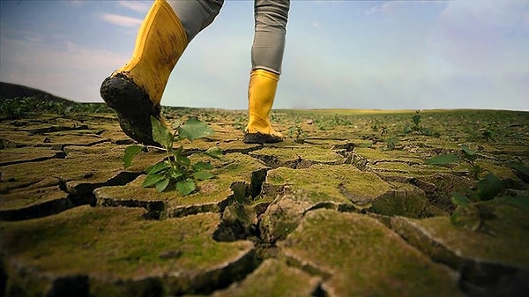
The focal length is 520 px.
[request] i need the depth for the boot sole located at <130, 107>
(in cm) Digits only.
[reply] 139.5
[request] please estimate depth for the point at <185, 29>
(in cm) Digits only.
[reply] 154.4
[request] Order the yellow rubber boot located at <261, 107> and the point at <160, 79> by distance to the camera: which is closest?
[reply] point at <160, 79>
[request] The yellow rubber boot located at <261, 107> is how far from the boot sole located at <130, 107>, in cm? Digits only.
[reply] 58.1
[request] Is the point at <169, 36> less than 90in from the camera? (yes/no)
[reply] yes
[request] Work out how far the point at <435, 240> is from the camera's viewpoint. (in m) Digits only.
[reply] 0.898
